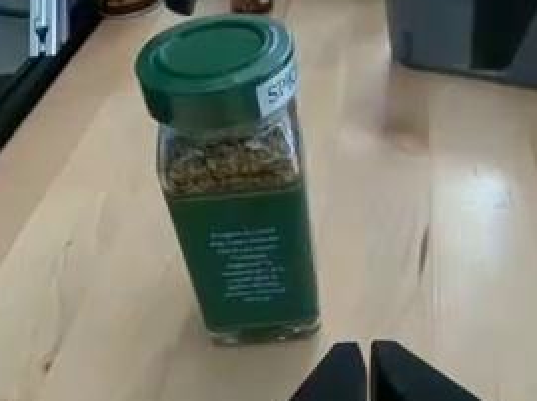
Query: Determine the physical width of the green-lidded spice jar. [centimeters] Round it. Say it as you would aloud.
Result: four centimetres
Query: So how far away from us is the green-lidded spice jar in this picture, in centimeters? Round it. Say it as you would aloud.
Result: seventeen centimetres
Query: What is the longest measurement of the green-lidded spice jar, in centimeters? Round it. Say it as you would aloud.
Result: eleven centimetres
